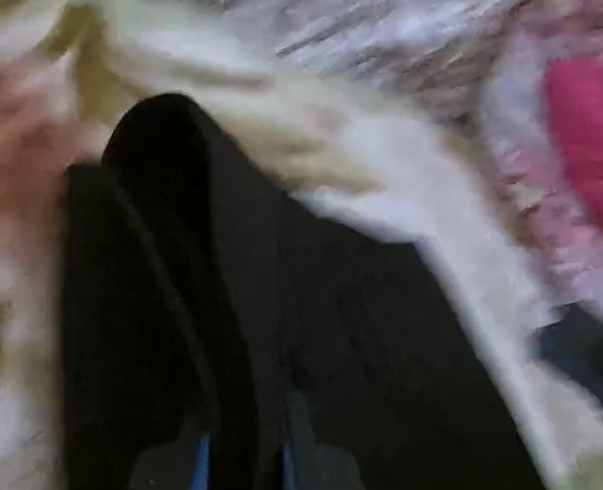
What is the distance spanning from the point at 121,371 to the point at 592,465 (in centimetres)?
32.1

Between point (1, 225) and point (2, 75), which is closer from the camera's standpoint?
point (1, 225)

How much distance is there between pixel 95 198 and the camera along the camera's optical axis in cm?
17.4

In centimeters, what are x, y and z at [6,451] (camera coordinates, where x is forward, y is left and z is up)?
(11.2, 7.8, -5.5)

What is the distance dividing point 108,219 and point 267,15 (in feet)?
1.234

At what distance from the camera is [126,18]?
339mm

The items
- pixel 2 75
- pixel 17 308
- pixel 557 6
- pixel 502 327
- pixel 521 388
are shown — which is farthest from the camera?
pixel 557 6

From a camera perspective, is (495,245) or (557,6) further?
(557,6)

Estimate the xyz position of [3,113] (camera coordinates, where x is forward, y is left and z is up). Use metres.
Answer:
(0.196, 0.131, 0.061)

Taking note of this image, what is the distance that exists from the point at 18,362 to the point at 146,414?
0.141 ft

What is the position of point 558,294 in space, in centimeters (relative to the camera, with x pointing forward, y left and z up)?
(48.0, -26.5, -4.7)

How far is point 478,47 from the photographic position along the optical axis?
59.2 centimetres

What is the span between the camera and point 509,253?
41.6 cm

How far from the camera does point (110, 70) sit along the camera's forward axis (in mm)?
293

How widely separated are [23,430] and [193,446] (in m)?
0.060

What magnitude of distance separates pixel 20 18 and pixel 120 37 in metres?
0.075

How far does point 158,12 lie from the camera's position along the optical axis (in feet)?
1.199

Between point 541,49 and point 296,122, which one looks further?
point 541,49

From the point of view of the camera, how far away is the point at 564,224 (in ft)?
1.688

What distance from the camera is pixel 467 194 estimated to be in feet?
1.487

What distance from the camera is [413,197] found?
1.350ft

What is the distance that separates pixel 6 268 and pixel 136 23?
259 millimetres

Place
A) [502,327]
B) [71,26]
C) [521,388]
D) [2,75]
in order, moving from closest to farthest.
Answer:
[2,75] < [71,26] < [521,388] < [502,327]
